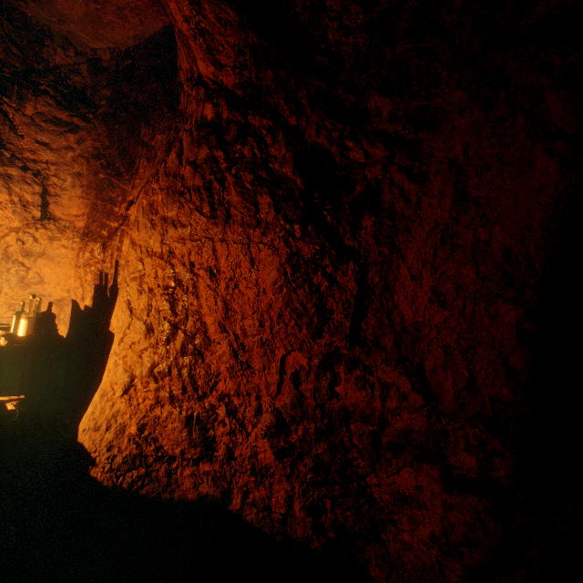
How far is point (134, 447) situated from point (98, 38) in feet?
15.1

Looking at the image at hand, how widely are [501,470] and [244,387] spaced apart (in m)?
1.63

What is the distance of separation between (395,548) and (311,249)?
6.52ft

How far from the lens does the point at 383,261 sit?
162cm

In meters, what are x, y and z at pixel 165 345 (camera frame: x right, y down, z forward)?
(-1.09, 0.47, 2.52)

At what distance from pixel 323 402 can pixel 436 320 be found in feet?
3.09

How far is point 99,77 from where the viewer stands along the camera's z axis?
3816mm

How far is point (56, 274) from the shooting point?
4.04 meters

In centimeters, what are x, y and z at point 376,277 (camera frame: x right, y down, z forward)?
(48, -8, 166)

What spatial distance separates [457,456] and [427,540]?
0.67 m

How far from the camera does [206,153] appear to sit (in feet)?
7.02

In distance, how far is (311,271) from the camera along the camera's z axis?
183cm

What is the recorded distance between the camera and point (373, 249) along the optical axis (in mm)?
1646

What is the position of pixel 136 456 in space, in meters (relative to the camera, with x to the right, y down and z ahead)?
(-1.30, 1.39, 2.45)

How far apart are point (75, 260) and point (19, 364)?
1.48m

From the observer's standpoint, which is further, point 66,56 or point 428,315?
point 66,56

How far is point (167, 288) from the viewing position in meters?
2.52

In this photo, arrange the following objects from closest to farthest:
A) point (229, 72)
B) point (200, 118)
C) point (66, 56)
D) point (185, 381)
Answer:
point (229, 72) < point (200, 118) < point (185, 381) < point (66, 56)

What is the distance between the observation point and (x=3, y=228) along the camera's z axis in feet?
11.6

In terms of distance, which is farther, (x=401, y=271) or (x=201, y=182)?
(x=201, y=182)

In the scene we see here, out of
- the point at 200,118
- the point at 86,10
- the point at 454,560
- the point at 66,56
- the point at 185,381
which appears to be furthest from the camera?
the point at 66,56

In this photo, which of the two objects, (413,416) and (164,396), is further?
(164,396)

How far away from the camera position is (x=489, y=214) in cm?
120
